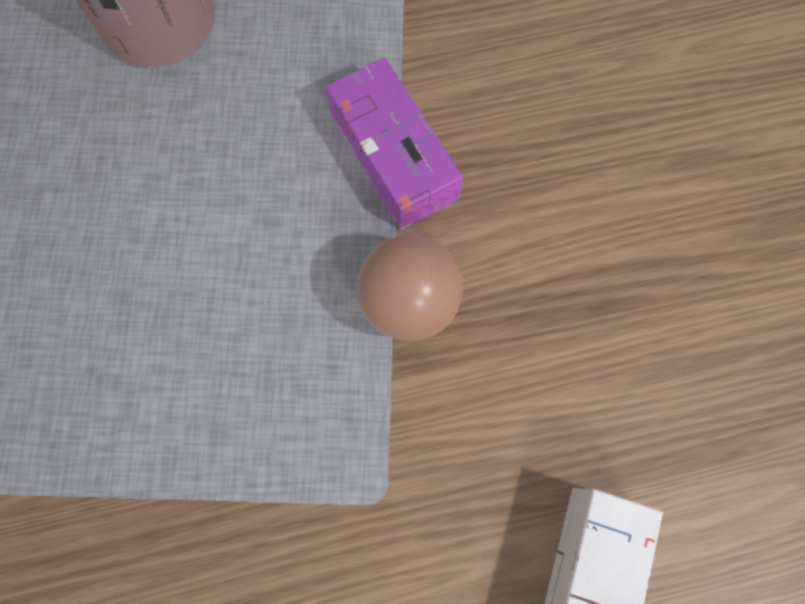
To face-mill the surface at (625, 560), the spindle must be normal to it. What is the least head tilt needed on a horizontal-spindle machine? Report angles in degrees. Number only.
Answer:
90
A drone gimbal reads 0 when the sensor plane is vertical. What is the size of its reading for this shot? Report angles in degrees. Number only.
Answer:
74
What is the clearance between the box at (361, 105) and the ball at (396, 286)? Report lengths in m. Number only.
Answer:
0.017
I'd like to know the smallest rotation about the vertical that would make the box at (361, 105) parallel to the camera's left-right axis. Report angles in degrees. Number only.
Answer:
61
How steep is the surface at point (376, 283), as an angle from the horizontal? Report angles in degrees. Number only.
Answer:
39
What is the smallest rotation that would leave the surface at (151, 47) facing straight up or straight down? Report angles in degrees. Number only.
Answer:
90
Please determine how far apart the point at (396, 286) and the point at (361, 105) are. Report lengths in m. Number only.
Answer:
0.122
